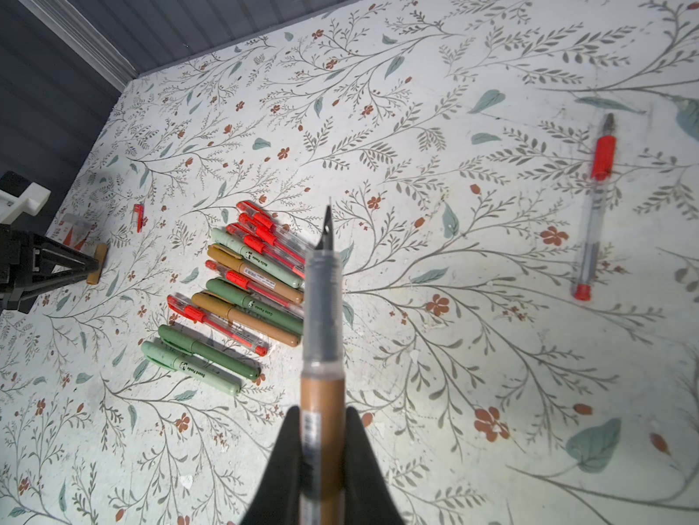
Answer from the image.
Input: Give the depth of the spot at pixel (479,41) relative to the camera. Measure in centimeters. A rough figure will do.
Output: 30 cm
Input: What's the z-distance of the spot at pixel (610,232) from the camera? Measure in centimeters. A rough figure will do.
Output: 21 cm
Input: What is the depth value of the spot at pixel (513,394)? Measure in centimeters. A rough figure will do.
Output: 19 cm
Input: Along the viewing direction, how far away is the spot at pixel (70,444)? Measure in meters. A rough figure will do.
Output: 0.30 m
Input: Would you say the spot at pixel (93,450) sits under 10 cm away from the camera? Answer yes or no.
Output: No
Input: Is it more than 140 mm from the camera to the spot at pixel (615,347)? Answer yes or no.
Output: Yes
